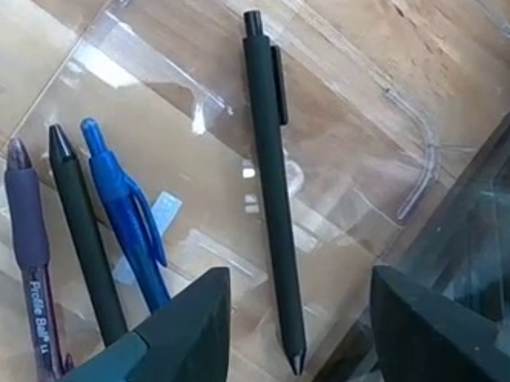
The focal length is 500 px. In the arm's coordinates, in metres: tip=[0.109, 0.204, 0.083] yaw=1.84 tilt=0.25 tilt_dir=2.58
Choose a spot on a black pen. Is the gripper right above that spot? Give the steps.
Black pen: at (271, 187)
Going straight down, the gripper lands at: (242, 203)
Gap right in the image ≈ 0.010 m
Gap up in the image ≈ 0.008 m
Image right, in the arm's axes = (cos(yaw), sin(yaw)) = (cos(1.84), sin(1.84)) = (-0.266, 0.964)
Image up, in the arm's axes = (-sin(yaw), cos(yaw)) = (-0.964, -0.266)
Move = gap right × image right + gap up × image up = 0.010 × (-0.266, 0.964) + 0.008 × (-0.964, -0.266) = (-0.010, 0.008) m
New position = tip + move = (0.109, 0.204) + (-0.010, 0.008) = (0.099, 0.212) m
Length of the move = √((-0.010)² + 0.008²) = 0.013 m
Lined up (within 0.02 m)? 0.013 < 0.02, so yes
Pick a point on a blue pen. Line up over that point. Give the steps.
Blue pen: at (120, 217)
Going straight down, the gripper lands at: (242, 203)
Gap right in the image ≈ -0.048 m
Gap up in the image ≈ -0.001 m
Image right, in the arm's axes = (cos(yaw), sin(yaw)) = (cos(1.84), sin(1.84)) = (-0.266, 0.964)
Image up, in the arm's axes = (-sin(yaw), cos(yaw)) = (-0.964, -0.266)
Move = gap right × image right + gap up × image up = -0.048 × (-0.266, 0.964) + (-0.001) × (-0.964, -0.266) = (0.014, -0.046) m
New position = tip + move = (0.109, 0.204) + (0.014, -0.046) = (0.123, 0.158) m
Length of the move = √(0.014² + (-0.046)²) = 0.048 m
Already lined up (within 0.02 m)? 0.048 ≥ 0.02, so no
